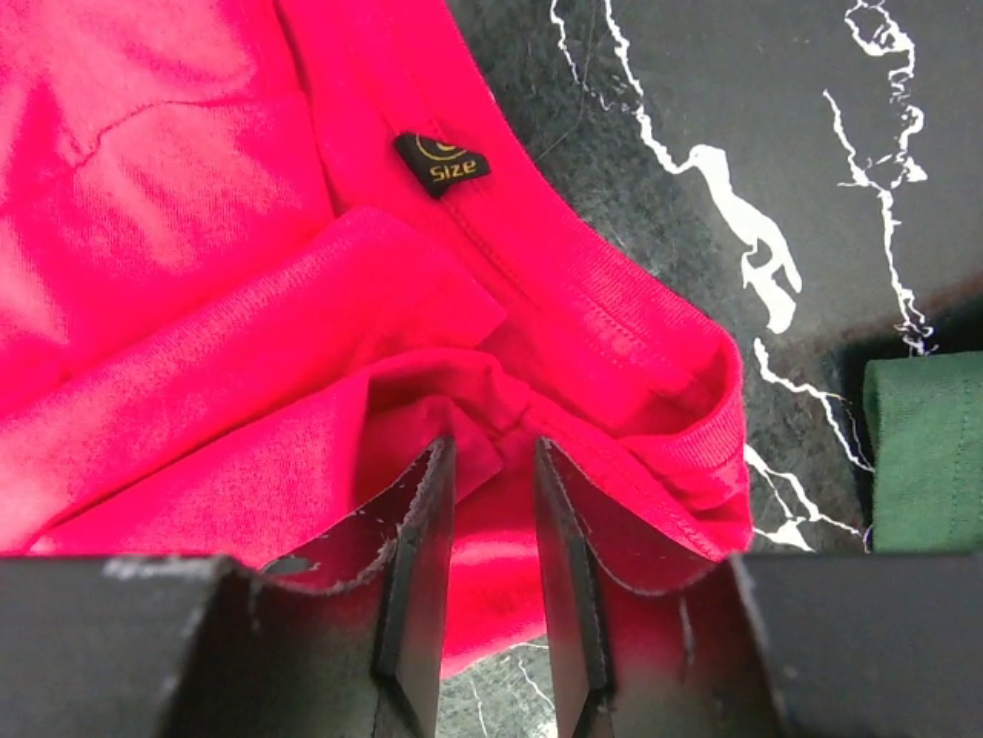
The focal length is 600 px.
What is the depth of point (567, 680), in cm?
8.2
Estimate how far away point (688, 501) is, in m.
0.151
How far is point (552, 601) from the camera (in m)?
0.104
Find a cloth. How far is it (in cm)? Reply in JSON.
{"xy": [248, 315], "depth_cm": 12.4}
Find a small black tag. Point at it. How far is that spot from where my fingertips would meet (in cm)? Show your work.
Where the fingertips would meet: pixel (490, 454), depth ≈ 14.9 cm
Small black tag: pixel (441, 165), depth ≈ 13.1 cm
Ahead = object depth - fingertip depth = 13.1 - 14.9 = -1.8 cm
Right of the fingertips ≈ -1.0 cm
Down from the fingertips ≈ -6.5 cm
Distance = √(ahead² + right² + down²) = √((-1.8)² + (-1.0)² + (-6.5)²) = 6.8 cm
